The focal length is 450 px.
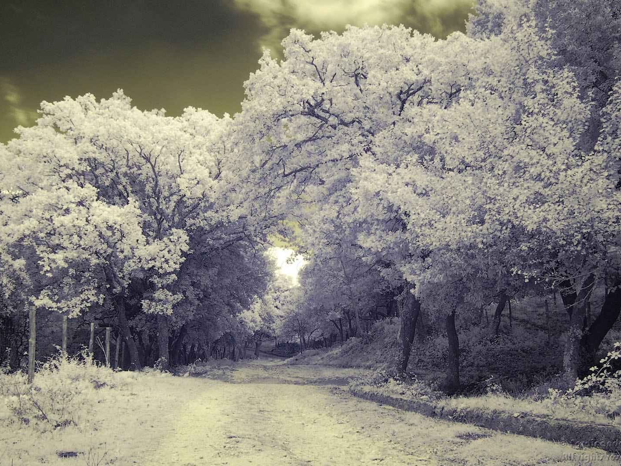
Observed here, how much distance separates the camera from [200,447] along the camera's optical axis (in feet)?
25.8

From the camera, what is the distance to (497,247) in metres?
11.2

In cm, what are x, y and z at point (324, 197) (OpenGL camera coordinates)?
(55, 146, -1822)

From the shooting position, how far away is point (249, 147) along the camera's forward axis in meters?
17.6

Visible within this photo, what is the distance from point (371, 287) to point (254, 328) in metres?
29.0

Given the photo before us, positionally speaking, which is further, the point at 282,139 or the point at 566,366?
the point at 282,139

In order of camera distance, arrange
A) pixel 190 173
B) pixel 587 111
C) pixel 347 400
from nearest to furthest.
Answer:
pixel 587 111 → pixel 347 400 → pixel 190 173

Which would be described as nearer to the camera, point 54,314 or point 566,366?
point 566,366

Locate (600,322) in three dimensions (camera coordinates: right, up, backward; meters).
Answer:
(8.57, -2.64, -13.28)

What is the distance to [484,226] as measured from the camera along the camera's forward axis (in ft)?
35.6

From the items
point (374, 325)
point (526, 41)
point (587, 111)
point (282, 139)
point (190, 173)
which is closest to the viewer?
point (587, 111)

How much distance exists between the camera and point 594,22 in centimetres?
1151

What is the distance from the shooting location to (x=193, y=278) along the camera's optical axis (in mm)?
25672

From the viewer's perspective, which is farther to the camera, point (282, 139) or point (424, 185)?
point (282, 139)

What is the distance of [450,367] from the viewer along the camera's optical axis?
1561cm

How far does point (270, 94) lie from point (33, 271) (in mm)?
15981

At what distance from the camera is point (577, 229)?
9.55 meters

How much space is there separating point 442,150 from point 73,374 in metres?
12.9

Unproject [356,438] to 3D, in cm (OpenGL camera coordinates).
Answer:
(96, -432, -940)

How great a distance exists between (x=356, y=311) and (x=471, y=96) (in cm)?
3400

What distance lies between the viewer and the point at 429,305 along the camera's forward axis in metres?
15.3

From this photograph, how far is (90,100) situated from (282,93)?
13674 mm

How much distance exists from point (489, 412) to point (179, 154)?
62.9 feet
